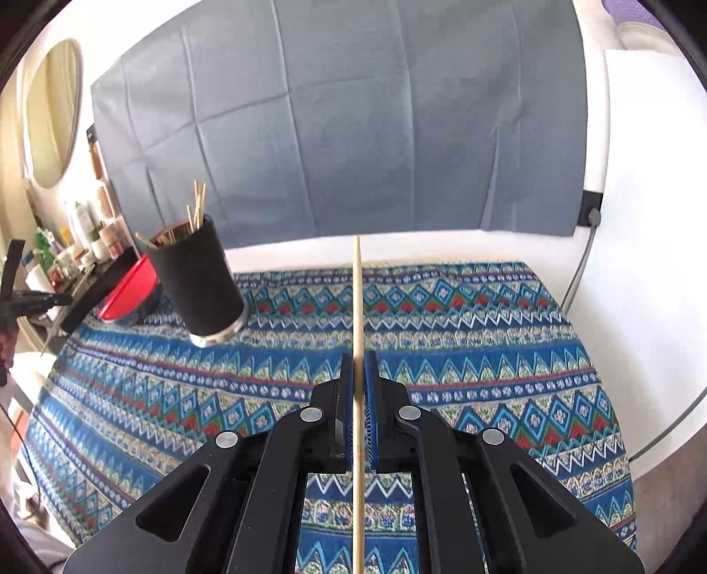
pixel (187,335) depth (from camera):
382 millimeters
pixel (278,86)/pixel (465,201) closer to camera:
pixel (278,86)
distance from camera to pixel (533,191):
432 millimeters
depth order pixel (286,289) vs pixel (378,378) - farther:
pixel (286,289)
